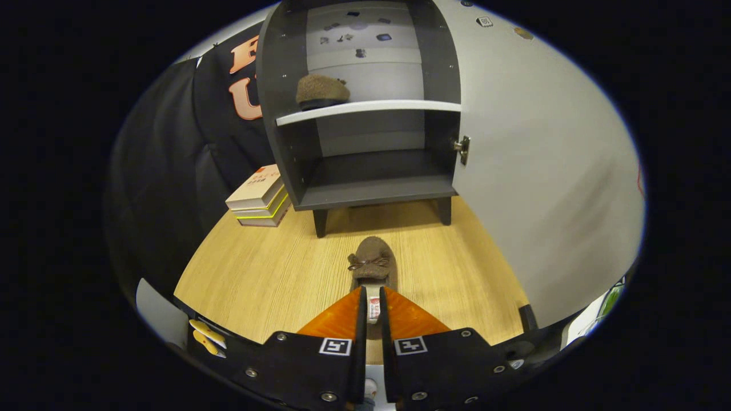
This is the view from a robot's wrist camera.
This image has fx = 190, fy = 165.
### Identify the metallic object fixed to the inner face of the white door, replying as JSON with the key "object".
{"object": "hinge"}

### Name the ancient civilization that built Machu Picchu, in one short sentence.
Machu Picchu was built by the Inca.

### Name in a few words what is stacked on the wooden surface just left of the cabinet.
A stack of books

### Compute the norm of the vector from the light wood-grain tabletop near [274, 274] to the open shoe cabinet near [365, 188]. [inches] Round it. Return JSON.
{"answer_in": 11}

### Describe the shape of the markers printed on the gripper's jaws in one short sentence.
The markers are square.

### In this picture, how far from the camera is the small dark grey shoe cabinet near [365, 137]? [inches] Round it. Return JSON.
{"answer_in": 21}

